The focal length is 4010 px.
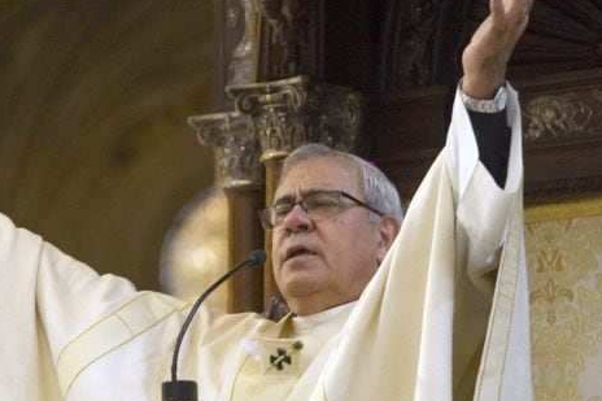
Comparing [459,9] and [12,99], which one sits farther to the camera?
[12,99]

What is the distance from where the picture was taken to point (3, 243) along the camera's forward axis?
960cm

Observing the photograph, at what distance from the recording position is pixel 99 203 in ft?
78.0

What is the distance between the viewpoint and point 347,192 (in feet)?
31.0

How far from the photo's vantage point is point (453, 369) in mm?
8399

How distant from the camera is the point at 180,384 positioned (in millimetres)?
7648

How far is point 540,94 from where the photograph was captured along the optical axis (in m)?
11.8

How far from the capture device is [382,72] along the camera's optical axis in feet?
40.4

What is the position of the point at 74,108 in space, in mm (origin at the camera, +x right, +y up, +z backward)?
(-1294, 527, -22932)

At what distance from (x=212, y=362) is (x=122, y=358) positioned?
0.33m

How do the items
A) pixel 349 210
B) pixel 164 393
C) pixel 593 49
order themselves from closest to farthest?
pixel 164 393 < pixel 349 210 < pixel 593 49

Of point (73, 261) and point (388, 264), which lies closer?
point (388, 264)

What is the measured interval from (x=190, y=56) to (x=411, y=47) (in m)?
11.0

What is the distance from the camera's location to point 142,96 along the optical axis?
23404mm

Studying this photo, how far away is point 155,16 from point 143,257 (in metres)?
2.72

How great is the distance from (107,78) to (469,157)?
49.3ft

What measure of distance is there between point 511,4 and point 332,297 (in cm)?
206

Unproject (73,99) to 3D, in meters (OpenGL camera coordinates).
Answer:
(-1.30, 0.58, -22.87)

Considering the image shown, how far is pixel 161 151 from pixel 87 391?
15.0 metres

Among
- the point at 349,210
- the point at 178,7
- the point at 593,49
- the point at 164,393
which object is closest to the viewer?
the point at 164,393

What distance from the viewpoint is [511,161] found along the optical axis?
803 cm

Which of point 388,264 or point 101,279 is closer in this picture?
point 388,264

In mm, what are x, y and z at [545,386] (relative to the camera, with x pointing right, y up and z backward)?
(699, -530, -11471)
